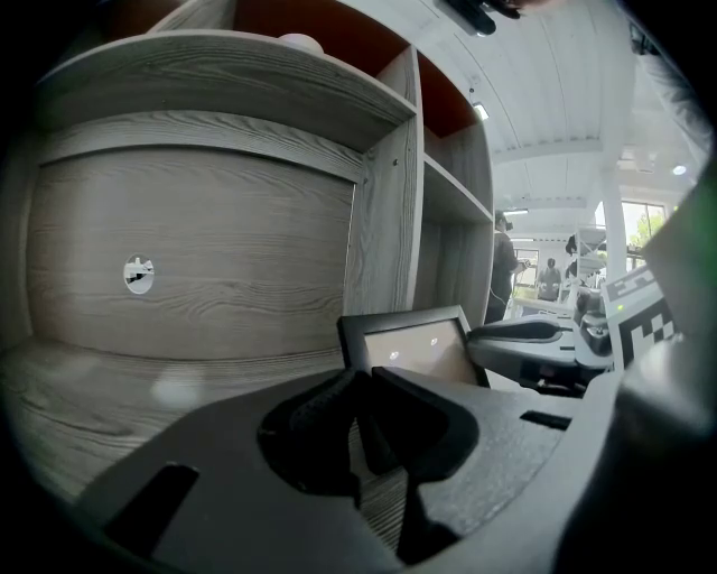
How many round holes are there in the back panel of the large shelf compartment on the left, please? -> Just one.
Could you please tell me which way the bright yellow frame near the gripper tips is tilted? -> The frame is black, not yellow.
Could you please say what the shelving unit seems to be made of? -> It seems to be made of wood or a wood-effect board with a grey grain.
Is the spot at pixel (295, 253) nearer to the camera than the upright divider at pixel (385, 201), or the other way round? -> The upright divider at pixel (385, 201).
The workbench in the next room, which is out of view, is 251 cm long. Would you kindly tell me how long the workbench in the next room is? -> The workbench in the next room is 251 cm long.
